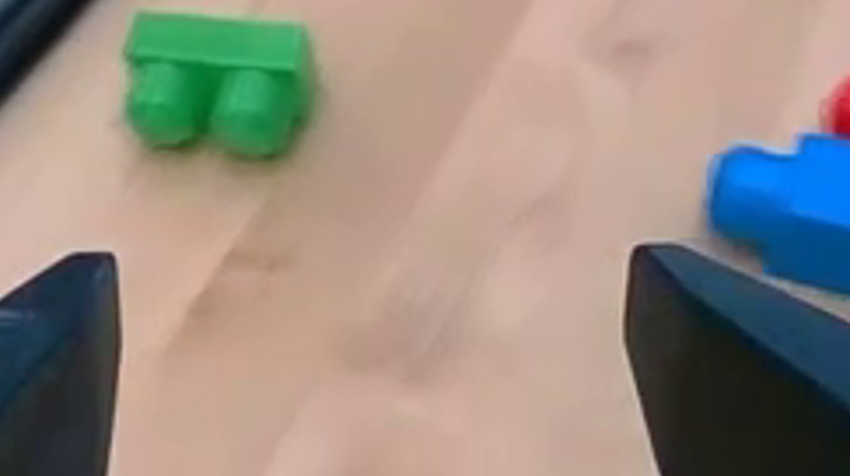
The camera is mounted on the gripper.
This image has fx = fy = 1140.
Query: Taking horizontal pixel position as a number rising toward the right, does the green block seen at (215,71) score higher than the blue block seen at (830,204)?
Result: no
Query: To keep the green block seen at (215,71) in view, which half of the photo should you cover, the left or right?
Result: right
